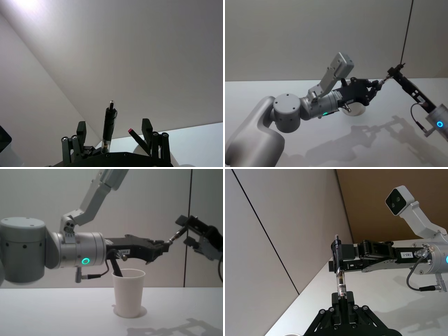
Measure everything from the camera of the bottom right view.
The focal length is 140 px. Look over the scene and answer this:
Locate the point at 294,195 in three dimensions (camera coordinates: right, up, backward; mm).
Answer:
(-165, 210, -526)

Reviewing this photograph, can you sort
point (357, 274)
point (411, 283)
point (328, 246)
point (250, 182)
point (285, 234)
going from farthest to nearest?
point (328, 246) → point (357, 274) → point (285, 234) → point (411, 283) → point (250, 182)

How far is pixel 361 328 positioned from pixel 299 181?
580 millimetres

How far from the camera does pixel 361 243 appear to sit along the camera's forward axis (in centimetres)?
16.3

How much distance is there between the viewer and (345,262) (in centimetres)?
24.4

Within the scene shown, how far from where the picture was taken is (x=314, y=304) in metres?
0.463

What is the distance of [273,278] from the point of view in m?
0.441

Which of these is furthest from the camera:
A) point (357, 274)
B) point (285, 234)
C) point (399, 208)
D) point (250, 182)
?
point (357, 274)

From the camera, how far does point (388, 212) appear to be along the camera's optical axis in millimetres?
761

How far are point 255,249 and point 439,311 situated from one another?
514 millimetres

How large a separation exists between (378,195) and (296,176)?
0.438m

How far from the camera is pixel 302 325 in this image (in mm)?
395

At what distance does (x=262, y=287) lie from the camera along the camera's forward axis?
409 mm

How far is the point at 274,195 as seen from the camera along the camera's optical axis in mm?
453

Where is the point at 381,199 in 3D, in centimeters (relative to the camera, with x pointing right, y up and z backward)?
(23.9, 28.1, -74.6)

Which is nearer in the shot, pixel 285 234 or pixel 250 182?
pixel 250 182

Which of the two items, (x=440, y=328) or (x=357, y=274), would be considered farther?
(x=357, y=274)

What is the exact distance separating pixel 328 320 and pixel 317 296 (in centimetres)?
36.3

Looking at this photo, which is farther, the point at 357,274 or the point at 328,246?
the point at 328,246

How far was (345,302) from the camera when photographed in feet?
0.535

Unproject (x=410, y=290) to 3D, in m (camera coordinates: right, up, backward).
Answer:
(0.224, -0.122, -0.413)

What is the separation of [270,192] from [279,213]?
0.228 ft

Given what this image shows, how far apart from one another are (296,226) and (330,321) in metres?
0.446
